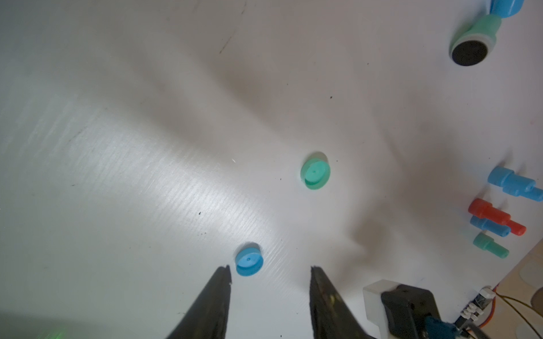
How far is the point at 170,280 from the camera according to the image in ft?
0.54

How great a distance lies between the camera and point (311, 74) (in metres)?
0.14

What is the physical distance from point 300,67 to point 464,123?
225mm

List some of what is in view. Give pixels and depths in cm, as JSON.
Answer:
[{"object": "loose blue cap", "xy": [249, 261], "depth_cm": 18.5}, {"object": "loose green cap", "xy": [315, 173], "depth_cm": 17.5}]

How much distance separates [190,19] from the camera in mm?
107

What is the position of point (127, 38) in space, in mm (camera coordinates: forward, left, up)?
(101, 77, 65)

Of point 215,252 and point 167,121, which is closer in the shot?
point 167,121

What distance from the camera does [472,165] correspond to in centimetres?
26.7

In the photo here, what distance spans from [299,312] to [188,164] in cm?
23.4

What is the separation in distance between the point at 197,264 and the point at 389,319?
19.3 centimetres

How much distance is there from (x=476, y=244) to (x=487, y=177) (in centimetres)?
15.5

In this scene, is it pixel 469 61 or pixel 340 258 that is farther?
pixel 340 258

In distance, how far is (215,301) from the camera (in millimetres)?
72

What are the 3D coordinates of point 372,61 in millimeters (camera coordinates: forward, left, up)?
(156, -82, 82)

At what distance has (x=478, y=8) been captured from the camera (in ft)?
0.57

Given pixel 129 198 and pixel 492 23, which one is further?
pixel 492 23

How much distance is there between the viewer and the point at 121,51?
10.2 cm

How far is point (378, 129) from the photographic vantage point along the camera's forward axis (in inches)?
7.25
